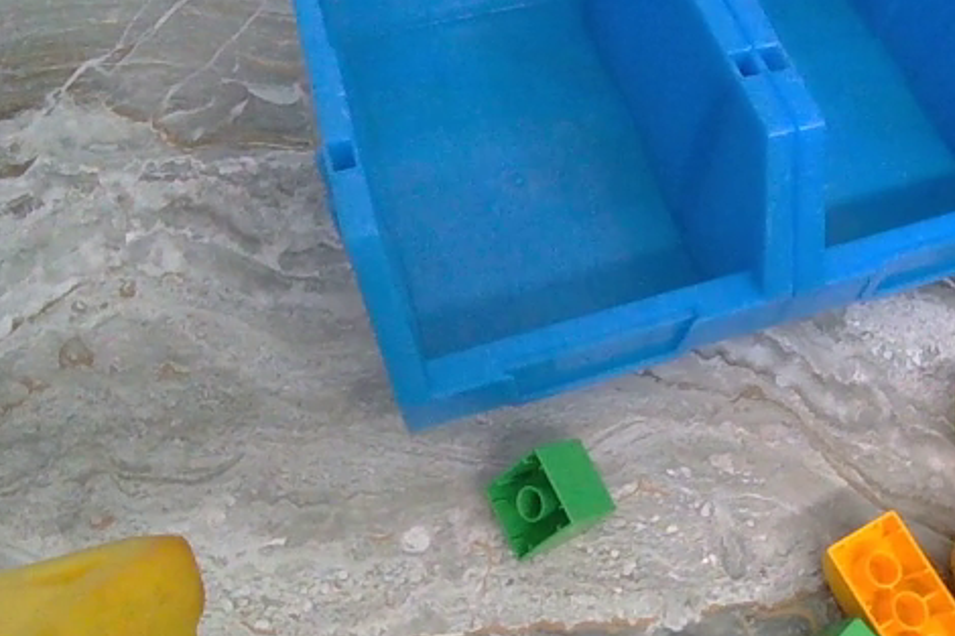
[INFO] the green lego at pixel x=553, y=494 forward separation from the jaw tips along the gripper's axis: 164 millimeters
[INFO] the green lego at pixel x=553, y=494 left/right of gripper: Left
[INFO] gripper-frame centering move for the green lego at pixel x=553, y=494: Left 14 millimeters, down 129 millimeters
